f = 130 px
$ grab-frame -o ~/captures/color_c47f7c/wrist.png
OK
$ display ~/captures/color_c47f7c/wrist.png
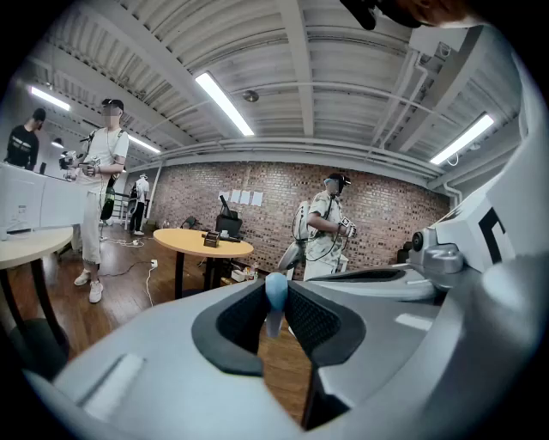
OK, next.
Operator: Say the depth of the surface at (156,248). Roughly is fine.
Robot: about 2.2 m
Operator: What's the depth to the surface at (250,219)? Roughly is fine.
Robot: about 2.7 m
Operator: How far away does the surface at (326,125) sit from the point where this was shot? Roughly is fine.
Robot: about 2.0 m
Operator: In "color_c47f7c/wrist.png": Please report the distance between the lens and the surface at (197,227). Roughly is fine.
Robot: about 3.1 m
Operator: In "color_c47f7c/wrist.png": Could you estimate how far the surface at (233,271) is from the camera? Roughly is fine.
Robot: about 2.1 m
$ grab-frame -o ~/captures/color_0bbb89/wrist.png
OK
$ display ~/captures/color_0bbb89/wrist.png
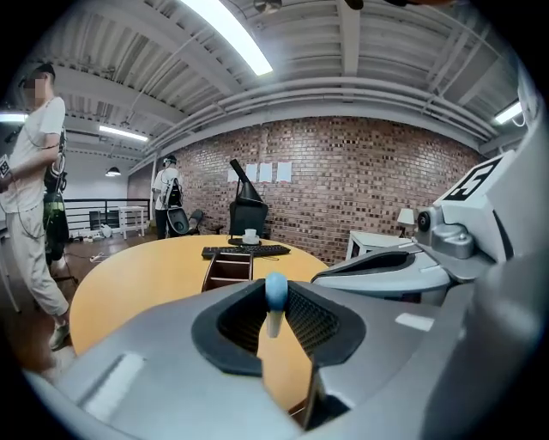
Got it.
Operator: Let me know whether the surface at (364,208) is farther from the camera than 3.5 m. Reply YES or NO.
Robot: NO
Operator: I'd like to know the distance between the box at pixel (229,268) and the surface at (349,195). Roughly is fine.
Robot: about 1.7 m
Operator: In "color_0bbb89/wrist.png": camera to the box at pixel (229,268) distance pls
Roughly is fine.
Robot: about 0.3 m
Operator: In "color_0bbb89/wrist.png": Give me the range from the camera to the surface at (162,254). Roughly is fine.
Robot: about 0.5 m
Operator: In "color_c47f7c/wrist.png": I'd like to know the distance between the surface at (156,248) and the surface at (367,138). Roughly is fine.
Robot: about 5.0 m
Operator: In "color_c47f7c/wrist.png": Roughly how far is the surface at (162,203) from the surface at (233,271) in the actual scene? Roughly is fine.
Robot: about 3.9 m
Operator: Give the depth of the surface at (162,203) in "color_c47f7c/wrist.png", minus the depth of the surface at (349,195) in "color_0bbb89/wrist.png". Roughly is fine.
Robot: 2.2 m
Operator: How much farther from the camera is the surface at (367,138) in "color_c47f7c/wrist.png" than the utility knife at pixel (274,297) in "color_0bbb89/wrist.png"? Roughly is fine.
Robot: 1.9 m
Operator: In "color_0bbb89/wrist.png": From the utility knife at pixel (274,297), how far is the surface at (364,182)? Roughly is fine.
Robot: about 1.9 m
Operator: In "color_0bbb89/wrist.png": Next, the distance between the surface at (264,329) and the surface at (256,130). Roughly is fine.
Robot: about 2.5 m
